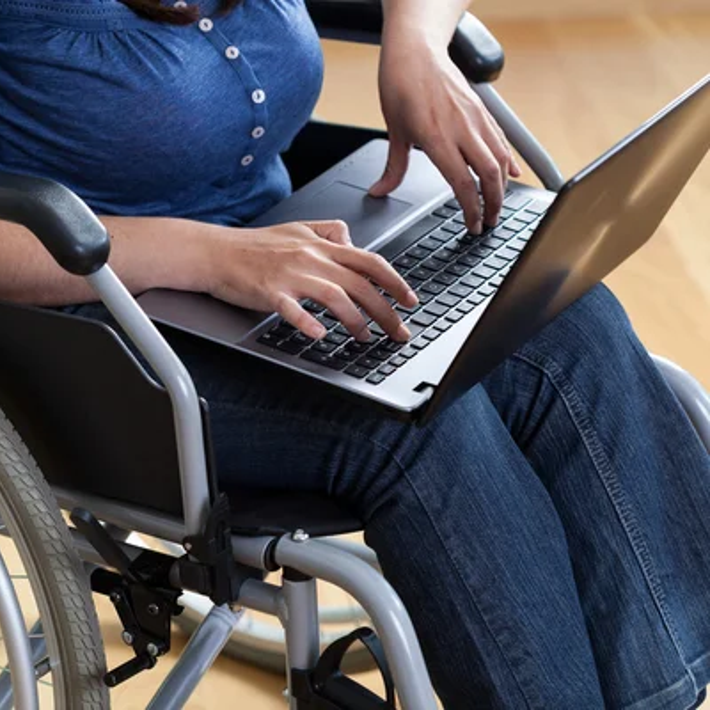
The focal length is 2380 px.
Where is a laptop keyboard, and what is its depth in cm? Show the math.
Pixel: (433, 283)
Edges: (313, 361), (544, 208)
Apparent size = √((544 − 313)² + (361 − 208)²) = 277 px
Real size ≈ 23.9 cm
Distance from the camera = focal length × real size ÷ apparent size = 2380 × 23.9 ÷ 277 = 205.4 cm
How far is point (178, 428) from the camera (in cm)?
186.9
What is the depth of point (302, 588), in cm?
196.1
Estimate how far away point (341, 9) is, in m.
2.40
